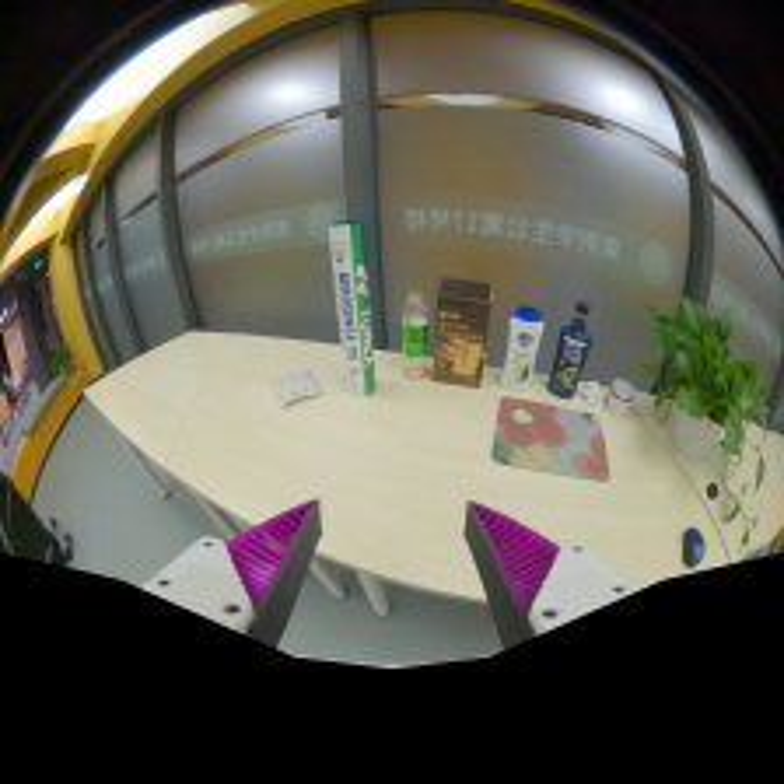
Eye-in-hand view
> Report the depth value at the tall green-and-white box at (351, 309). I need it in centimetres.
58.2 centimetres.
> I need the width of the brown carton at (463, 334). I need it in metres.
0.116 metres.
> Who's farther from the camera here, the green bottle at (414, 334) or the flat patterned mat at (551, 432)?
The green bottle.
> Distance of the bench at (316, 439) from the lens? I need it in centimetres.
60.3 centimetres.
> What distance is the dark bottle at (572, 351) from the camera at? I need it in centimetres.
59.9 centimetres.
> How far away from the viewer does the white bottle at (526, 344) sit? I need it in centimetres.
62.9 centimetres.
